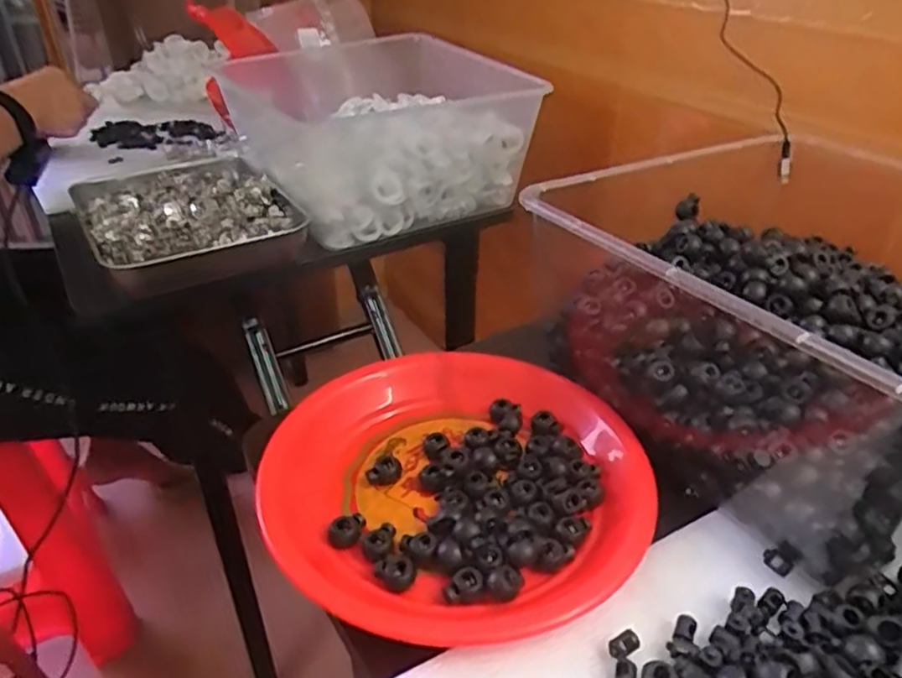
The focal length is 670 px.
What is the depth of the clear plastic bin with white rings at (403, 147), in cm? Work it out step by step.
Edge pixels: (239, 138), (552, 89)
Physical size ≈ 39.7 cm
Size in pixels = √((552 − 239)² + (138 − 89)²) = 317 px
Distance = focal length × physical size ÷ size in pixels = 670 × 39.7 ÷ 317 = 83.9 cm
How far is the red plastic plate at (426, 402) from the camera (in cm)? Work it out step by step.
Edge pixels: (254, 497), (657, 497)
Physical size ≈ 25.0 cm
Size in pixels = 657 − 254 = 403 px
Distance = focal length × physical size ÷ size in pixels = 670 × 25.0 ÷ 403 = 41.6 cm
